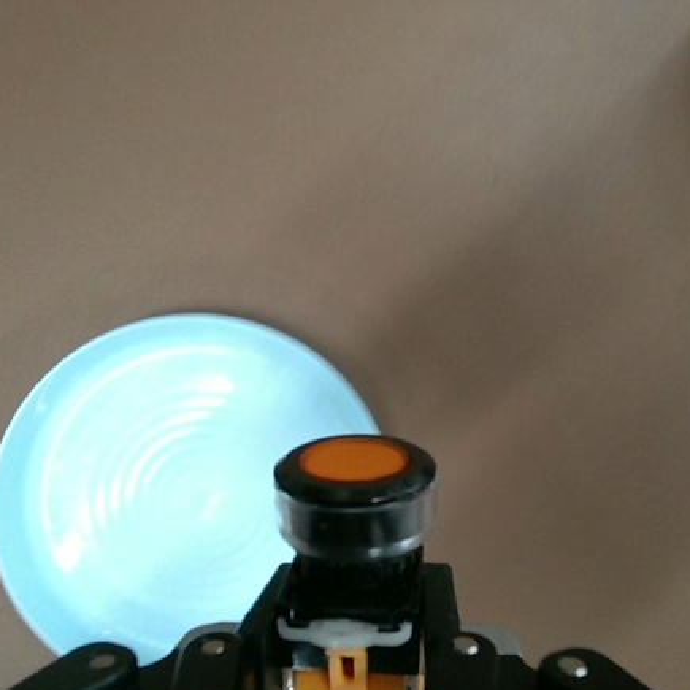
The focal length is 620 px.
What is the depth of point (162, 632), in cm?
30.4
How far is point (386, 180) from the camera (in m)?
0.310
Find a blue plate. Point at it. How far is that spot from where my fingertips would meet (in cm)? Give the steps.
Where the fingertips would meet: pixel (359, 619), depth: about 16.4 cm
Blue plate: pixel (134, 516), depth: about 29.8 cm
Ahead = object depth - fingertip depth = 29.8 - 16.4 = 13.4 cm
Right of the fingertips: about -11.8 cm
Down from the fingertips: about 0.1 cm
Distance = sqrt(ahead^2 + right^2 + down^2) = sqrt(13.4^2 + (-11.8)^2 + 0.1^2) = 17.9 cm
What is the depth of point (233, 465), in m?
0.305
